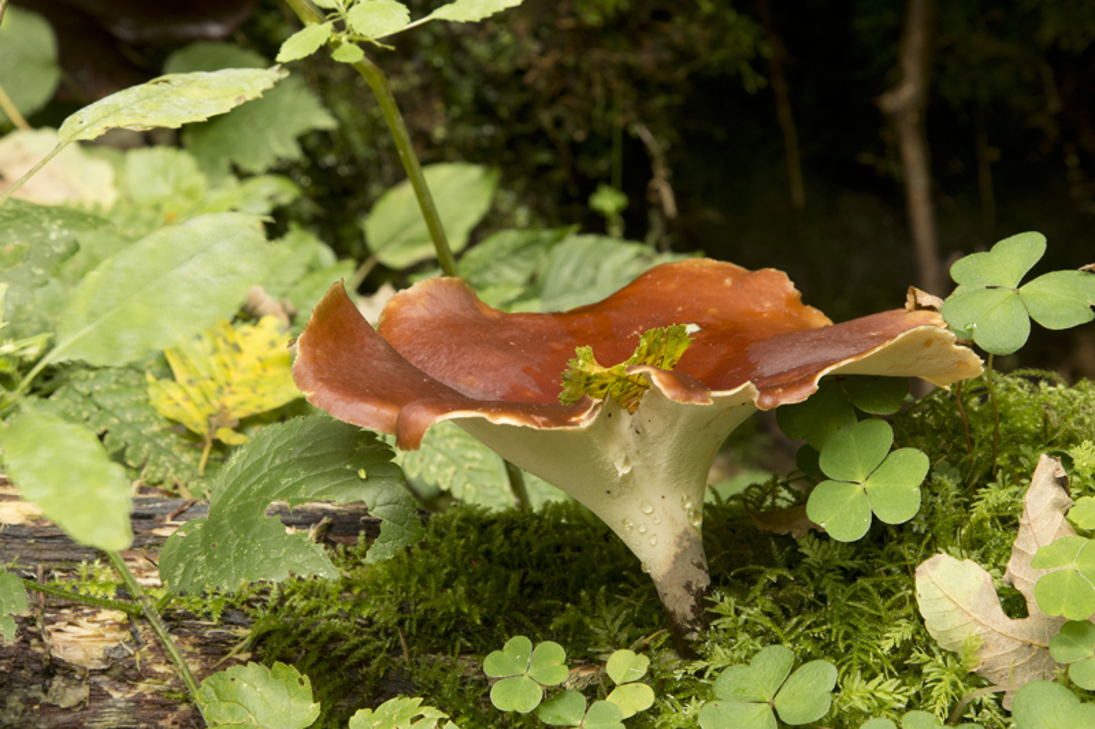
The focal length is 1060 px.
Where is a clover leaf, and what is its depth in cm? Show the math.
Position in the image: (865, 482)
Edge pixels: (821, 525), (915, 449)
Apparent span = √((915 - 821)² + (525 - 449)²) = 121 px
True span ≈ 2.5 cm
Depth = focal length × true span / apparent span = 1060 × 2.5 / 121 = 21.9 cm
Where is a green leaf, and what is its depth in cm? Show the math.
Position in the image: (294, 483)
Edge pixels: (160, 565), (390, 458)
Apparent span = √((390 - 160)² + (565 - 458)²) = 254 px
True span ≈ 5.1 cm
Depth = focal length × true span / apparent span = 1060 × 5.1 / 254 = 21.3 cm
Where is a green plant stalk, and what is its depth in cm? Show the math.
Position in the image: (156, 625)
Edge pixels: (112, 551), (200, 705)
Apparent span = √((200 - 112)² + (705 - 551)²) = 177 px
True span ≈ 3.7 cm
Depth = focal length × true span / apparent span = 1060 × 3.7 / 177 = 22.2 cm
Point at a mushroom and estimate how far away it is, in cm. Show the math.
Position in the image: (605, 434)
Edge pixels: (299, 385), (977, 374)
Apparent span = √((977 - 299)² + (385 - 374)²) = 678 px
True span ≈ 14.1 cm
Depth = focal length × true span / apparent span = 1060 × 14.1 / 678 = 22.0 cm
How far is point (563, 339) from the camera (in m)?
0.24
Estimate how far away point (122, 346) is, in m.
0.20
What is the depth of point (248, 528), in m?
0.21
